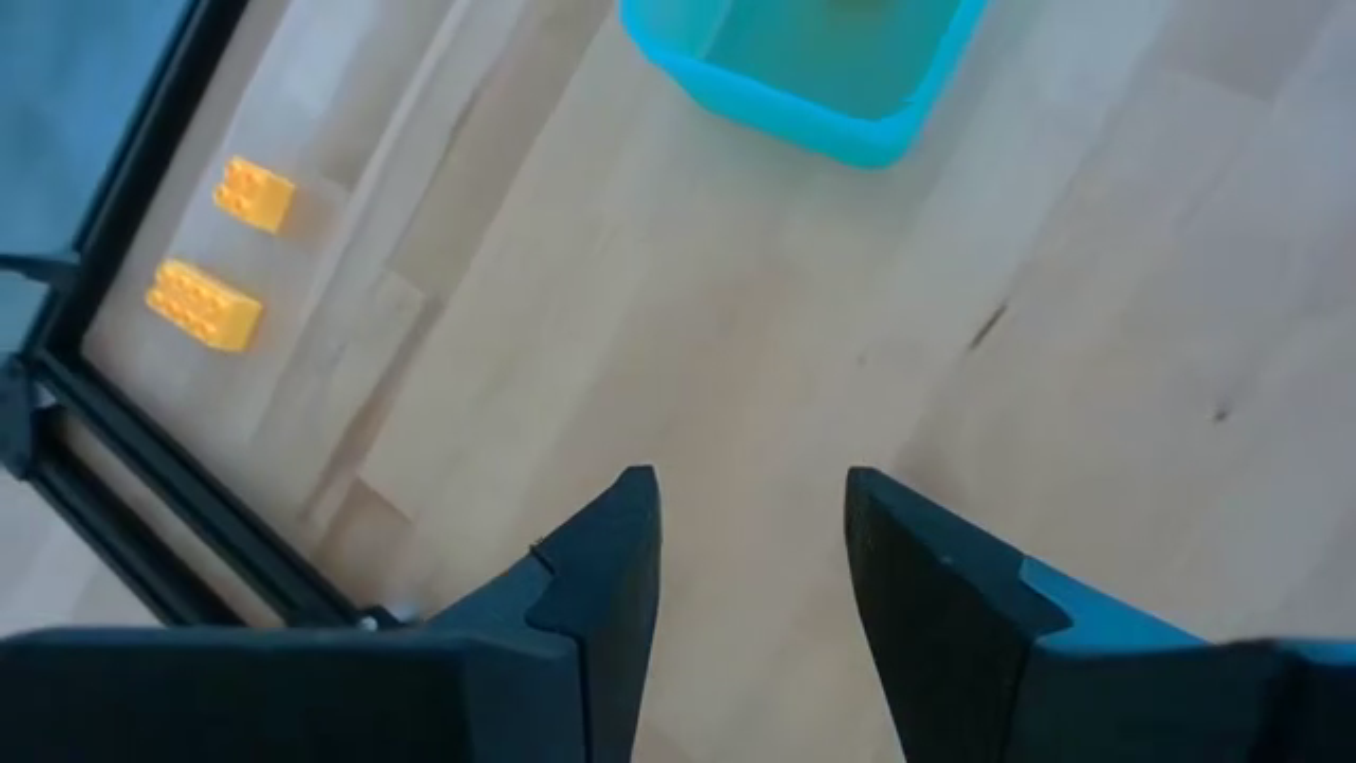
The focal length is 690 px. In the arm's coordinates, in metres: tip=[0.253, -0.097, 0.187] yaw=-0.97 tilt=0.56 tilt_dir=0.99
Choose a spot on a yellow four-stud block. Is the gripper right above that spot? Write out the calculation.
Yellow four-stud block: at (191, 297)
Spot straight below the gripper: (815, 504)
Gap right in the picture: about -0.354 m
Gap up in the picture: about 0.119 m
Picture right, in the arm's axes = (cos(yaw), sin(yaw)) = (cos(-0.97), sin(-0.97)) = (0.565, -0.825)
Picture up, in the arm's axes = (-sin(yaw), cos(yaw)) = (0.825, 0.565)
Move = gap right * picture right + gap up * picture up = -0.354 * (0.565, -0.825) + 0.119 * (0.825, 0.565) = (-0.102, 0.359) m
Target = tip + move = (0.253, -0.097) + (-0.102, 0.359) = (0.151, 0.262) m
Length of the move = sqrt((-0.102)^2 + 0.359^2) = 0.373 m
Lined up (within 0.02 m)? 0.373 >= 0.02, so no
